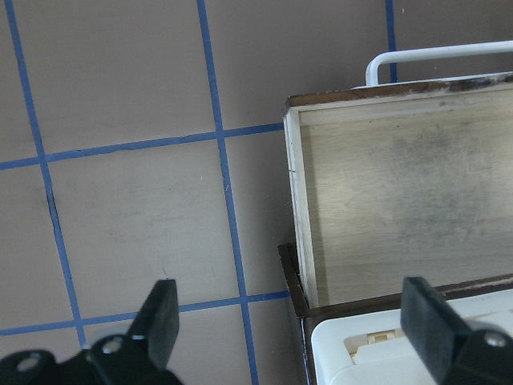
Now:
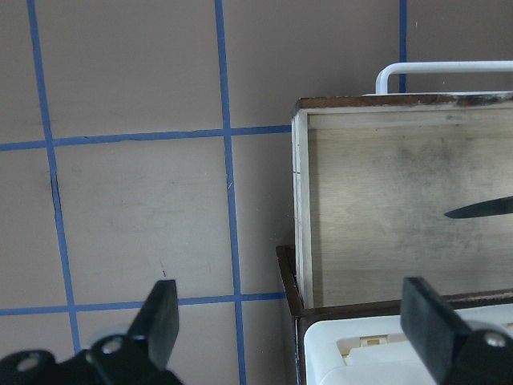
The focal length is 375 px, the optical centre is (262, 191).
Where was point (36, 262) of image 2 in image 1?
[39, 279]
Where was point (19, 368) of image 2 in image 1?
on the gripper
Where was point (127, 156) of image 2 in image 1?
[121, 166]
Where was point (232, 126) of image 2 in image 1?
[224, 128]
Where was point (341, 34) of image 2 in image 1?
[327, 27]
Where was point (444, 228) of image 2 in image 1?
[445, 215]
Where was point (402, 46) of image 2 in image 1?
[391, 35]
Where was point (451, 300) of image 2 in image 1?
[457, 289]
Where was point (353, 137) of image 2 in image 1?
[346, 131]
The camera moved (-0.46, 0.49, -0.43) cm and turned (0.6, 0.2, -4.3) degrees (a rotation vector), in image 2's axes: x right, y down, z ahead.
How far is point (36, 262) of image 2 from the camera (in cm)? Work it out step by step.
Match in image 1: (39, 279)
Lens distortion: small
Corrected for the turn = (39, 279) rotated by (-0.6, -0.2, 4.3) degrees = (31, 266)
Shift in x = 31 - 36 = -5 px, too small to triangulate
Depth ≈ 52.7 cm
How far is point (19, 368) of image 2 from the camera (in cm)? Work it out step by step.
Match in image 1: it moves with the camera, so can't triangulate
Depth ≈ 8.9 cm
